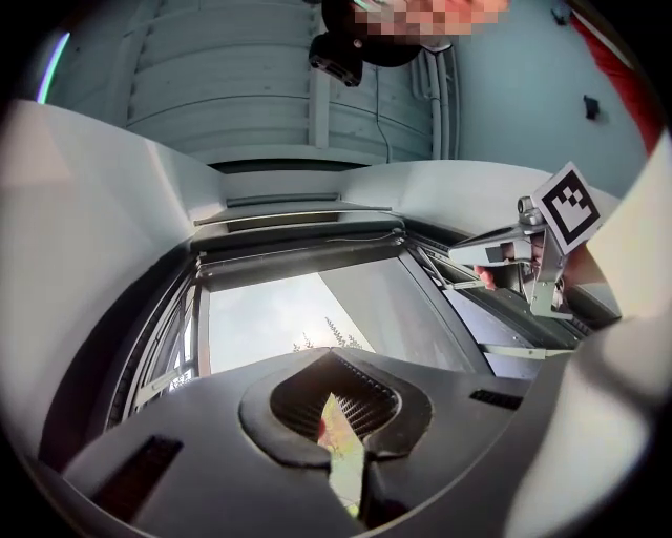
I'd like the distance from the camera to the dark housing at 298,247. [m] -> Somewhere near 0.410 m.
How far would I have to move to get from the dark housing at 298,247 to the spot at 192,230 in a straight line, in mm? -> Looks like 329 mm.
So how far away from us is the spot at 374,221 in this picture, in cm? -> Around 53.2 cm.
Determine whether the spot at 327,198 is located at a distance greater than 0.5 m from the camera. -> Yes.
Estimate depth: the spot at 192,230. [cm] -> The depth is 37.0 cm.
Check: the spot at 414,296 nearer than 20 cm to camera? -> No.
